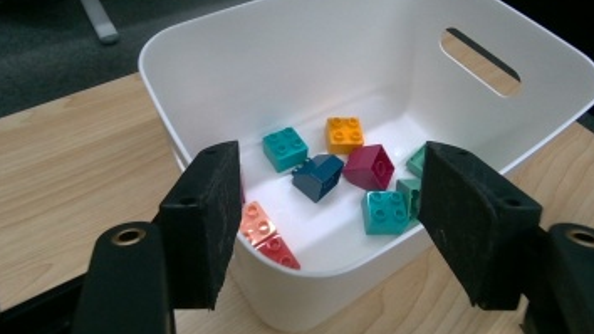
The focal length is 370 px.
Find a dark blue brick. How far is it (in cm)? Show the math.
Position in the image: (317, 177)
Endpoints: (301, 190), (336, 156)
Apparent size = sqrt((336 - 301)^2 + (190 - 156)^2) = 49 px
True size ≈ 4.2 cm
Distance from the camera = focal length * true size / apparent size = 370 * 4.2 / 49 = 31.7 cm
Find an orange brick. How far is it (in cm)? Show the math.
Position in the image: (344, 133)
Endpoints: (344, 116), (344, 155)
Apparent size = 155 - 116 = 39 px
True size ≈ 3.8 cm
Distance from the camera = focal length * true size / apparent size = 370 * 3.8 / 39 = 36.1 cm
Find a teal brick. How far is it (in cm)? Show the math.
Position in the image: (286, 150)
Endpoints: (267, 158), (303, 140)
Apparent size = sqrt((303 - 267)^2 + (158 - 140)^2) = 40 px
True size ≈ 3.7 cm
Distance from the camera = focal length * true size / apparent size = 370 * 3.7 / 40 = 34.2 cm
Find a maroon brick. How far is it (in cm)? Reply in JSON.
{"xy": [369, 168], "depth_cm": 31.3}
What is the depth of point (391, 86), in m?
0.39
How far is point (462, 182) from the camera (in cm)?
8.2
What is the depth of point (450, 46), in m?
0.48
